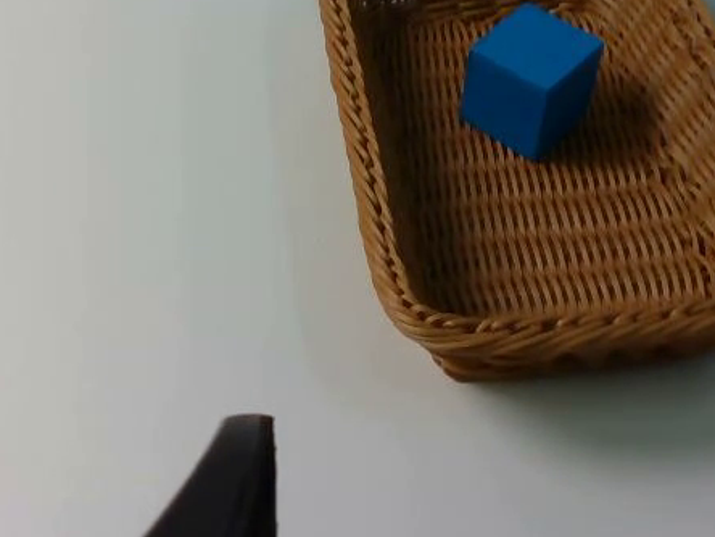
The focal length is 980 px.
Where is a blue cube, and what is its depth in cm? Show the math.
Pixel: (530, 76)
Edges: (497, 140), (559, 19)
Apparent size = sqrt((559 - 497)**2 + (140 - 19)**2) = 136 px
Physical size ~ 7.1 cm
Depth = focal length * physical size / apparent size = 980 * 7.1 / 136 = 51.2 cm
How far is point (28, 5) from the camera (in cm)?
64.4
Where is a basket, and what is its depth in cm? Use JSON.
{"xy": [665, 234], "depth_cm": 49.9}
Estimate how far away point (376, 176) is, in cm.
45.0
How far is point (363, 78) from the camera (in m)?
0.499
